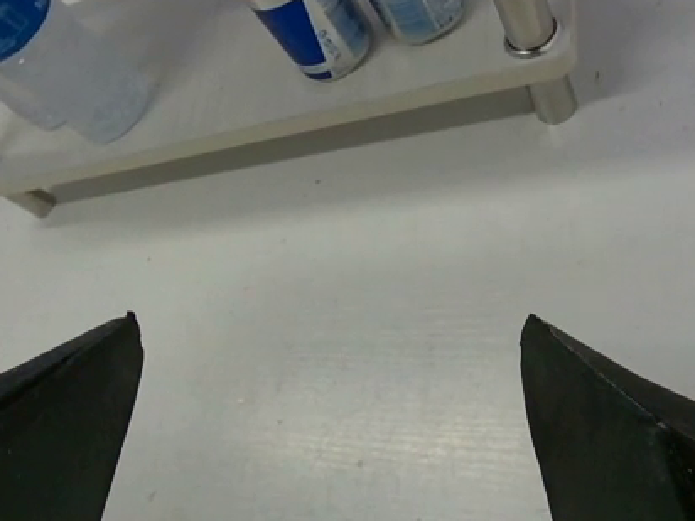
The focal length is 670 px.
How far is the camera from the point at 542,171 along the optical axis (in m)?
0.39

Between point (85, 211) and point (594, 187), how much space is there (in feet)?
1.39

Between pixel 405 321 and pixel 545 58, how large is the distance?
164 millimetres

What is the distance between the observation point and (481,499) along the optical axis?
12.95 inches

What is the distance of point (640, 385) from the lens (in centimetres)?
10.3

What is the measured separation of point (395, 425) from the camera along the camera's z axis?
14.41 inches

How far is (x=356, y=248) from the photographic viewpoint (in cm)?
42.8

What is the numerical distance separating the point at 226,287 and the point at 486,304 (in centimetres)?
18.8

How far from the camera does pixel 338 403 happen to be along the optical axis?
38.8 centimetres

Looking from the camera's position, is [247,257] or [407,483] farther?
[247,257]

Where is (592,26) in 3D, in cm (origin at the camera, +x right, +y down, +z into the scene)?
(15.6, -14.9, 41.6)

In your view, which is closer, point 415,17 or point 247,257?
point 415,17

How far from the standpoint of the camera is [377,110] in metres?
0.39

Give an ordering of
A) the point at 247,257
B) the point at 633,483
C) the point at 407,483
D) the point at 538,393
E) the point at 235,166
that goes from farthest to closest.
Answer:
the point at 235,166, the point at 247,257, the point at 407,483, the point at 538,393, the point at 633,483

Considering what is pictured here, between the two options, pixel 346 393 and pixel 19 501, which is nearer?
pixel 19 501

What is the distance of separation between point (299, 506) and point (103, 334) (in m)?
0.27

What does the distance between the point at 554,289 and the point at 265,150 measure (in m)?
0.25

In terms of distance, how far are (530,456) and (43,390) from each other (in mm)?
273

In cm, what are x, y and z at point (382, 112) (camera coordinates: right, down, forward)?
(2.1, -8.8, 39.4)

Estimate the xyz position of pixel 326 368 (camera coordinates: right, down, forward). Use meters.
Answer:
(-0.013, 0.065, 0.402)

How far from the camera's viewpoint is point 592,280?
1.143ft

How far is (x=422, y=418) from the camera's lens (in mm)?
361

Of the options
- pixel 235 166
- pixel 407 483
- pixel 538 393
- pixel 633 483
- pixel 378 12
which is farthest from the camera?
pixel 235 166
